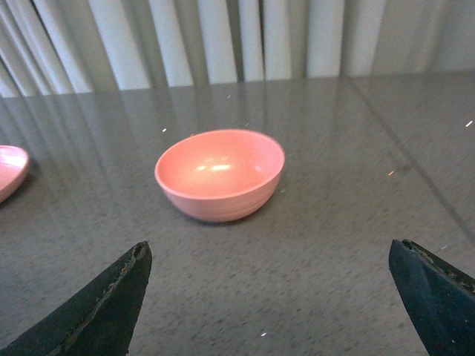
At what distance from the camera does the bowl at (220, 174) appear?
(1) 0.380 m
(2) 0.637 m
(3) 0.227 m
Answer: (1) 0.380 m
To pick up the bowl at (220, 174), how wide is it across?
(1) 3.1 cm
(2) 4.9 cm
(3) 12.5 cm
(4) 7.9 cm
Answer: (3) 12.5 cm
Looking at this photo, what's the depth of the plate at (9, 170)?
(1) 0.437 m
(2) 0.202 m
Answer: (1) 0.437 m
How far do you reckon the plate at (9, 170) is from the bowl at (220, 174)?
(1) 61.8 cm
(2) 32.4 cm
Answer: (2) 32.4 cm
